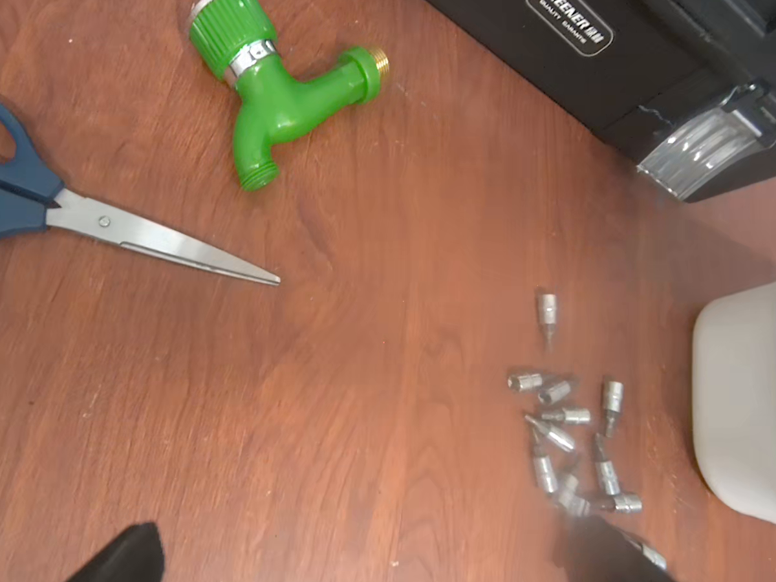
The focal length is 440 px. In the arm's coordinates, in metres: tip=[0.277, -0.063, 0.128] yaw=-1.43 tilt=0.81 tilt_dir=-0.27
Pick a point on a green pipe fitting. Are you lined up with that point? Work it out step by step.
Green pipe fitting: at (284, 107)
Going straight down, the gripper lands at: (271, 469)
Gap right in the picture ≈ -0.007 m (measured parallel to the ground, though from here the point appears right of the landing spot)
Gap up in the picture ≈ 0.161 m
Picture right, in the arm's axes = (cos(yaw), sin(yaw)) = (cos(-1.43), sin(-1.43)) = (0.140, -0.990)
Picture up, in the arm's axes = (-sin(yaw), cos(yaw)) = (0.990, 0.140)
Move = gap right × picture right + gap up × picture up = -0.007 × (0.140, -0.990) + 0.161 × (0.990, 0.140) = (0.158, 0.029) m
Target = tip + move = (0.277, -0.063) + (0.158, 0.029) = (0.435, -0.034) m
Distance to move = √(0.158² + 0.029²) = 0.161 m
Lined up (within 0.02 m)? 0.161 ≥ 0.02, so no
